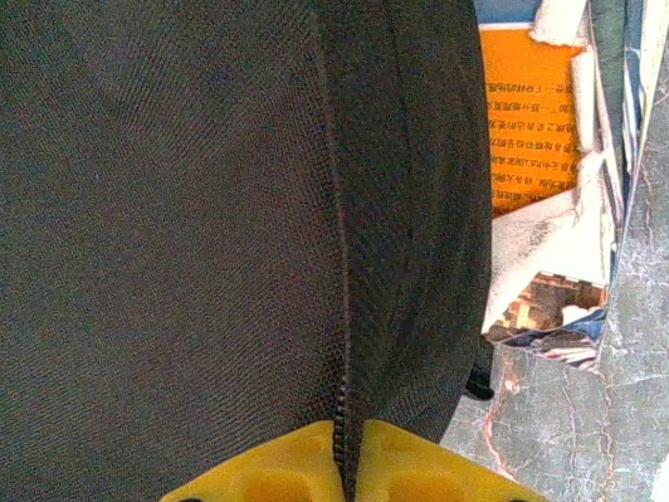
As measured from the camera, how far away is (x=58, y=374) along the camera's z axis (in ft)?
0.600

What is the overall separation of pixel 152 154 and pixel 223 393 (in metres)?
0.078

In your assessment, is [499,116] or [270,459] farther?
[499,116]

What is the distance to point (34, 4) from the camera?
0.565 feet

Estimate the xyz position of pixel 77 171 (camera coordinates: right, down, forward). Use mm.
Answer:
(-90, -28, 176)

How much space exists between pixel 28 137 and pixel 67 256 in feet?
0.152

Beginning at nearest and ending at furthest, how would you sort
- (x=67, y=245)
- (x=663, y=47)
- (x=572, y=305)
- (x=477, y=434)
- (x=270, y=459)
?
(x=270, y=459)
(x=663, y=47)
(x=572, y=305)
(x=67, y=245)
(x=477, y=434)

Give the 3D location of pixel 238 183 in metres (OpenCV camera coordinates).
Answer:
(-0.026, -0.019, 0.137)

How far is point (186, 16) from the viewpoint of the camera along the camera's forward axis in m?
0.134

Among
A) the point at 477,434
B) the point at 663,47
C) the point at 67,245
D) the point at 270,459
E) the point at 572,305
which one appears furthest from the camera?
the point at 477,434

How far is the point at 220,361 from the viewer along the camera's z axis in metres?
0.138

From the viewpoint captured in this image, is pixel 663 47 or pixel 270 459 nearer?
pixel 270 459

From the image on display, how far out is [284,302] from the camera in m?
0.123

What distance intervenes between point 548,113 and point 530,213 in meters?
0.030

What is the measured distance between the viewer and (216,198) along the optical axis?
14.3 cm

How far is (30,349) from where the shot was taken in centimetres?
19.0

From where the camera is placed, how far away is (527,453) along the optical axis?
0.196 meters

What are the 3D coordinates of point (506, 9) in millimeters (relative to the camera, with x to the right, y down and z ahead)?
(49, -68, 137)

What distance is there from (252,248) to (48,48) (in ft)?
0.358

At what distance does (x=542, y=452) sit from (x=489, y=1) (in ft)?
0.547

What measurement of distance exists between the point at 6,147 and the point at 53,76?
0.124ft

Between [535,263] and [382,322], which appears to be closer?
[382,322]

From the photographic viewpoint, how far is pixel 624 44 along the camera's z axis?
12.5 centimetres
